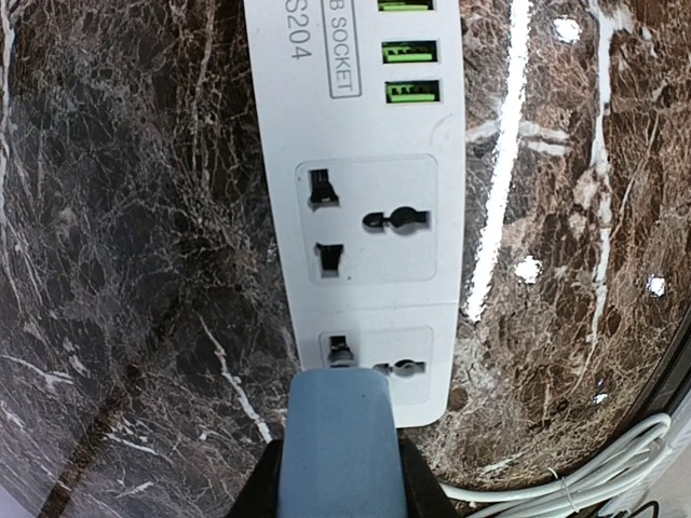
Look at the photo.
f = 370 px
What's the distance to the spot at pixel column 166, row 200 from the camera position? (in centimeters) 12.3 centimeters
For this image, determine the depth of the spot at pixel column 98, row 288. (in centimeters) 14.3 centimeters
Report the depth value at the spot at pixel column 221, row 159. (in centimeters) 11.6 centimeters
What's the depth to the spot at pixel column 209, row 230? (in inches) 5.0 inches
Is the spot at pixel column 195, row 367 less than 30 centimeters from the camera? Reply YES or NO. YES
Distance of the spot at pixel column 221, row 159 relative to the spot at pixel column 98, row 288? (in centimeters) 8.7 centimeters
